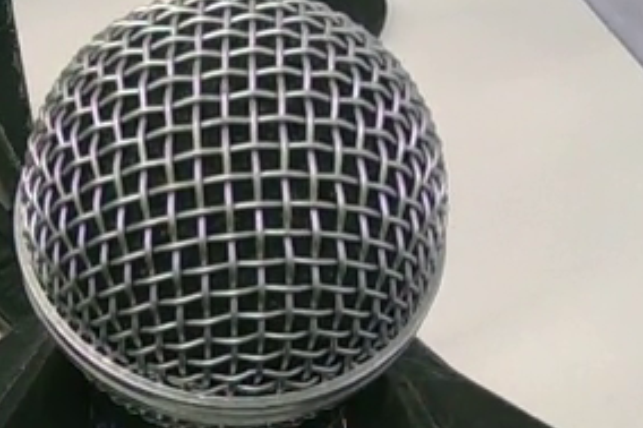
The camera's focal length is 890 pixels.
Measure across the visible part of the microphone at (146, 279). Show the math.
Actual size ≈ 4.7 cm
Edges: (14, 219), (370, 382)
Size in pixels = sqrt((370 - 14)^2 + (382 - 219)^2) = 392 px
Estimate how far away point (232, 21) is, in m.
0.10
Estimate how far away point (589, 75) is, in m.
0.68
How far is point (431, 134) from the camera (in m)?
0.11
